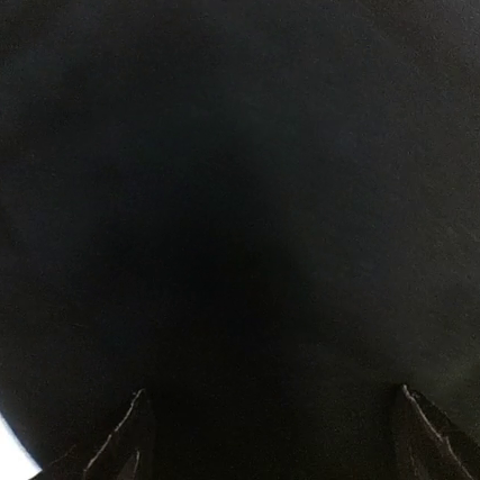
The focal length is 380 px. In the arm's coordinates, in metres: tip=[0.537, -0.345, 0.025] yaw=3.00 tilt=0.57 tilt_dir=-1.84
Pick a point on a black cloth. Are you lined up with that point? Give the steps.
Black cloth: at (264, 182)
Going straight down, the gripper lands at: (271, 405)
Error right in the image ≈ -0.001 m
Error up in the image ≈ 0.064 m
Image right, in the arm's axes = (cos(yaw), sin(yaw)) = (cos(3.00), sin(3.00)) = (-0.990, 0.141)
Image up, in the arm's axes = (-sin(yaw), cos(yaw)) = (-0.141, -0.990)
Move = error right · image right + error up · image up = -0.001 · (-0.990, 0.141) + 0.064 · (-0.141, -0.990) = (-0.008, -0.064) m
New position = tip + move = (0.537, -0.345) + (-0.008, -0.064) = (0.529, -0.409) m
Length of the move = √((-0.008)² + (-0.064)²) = 0.064 m
Lined up (within 0.02 m)? 0.064 ≥ 0.02, so no
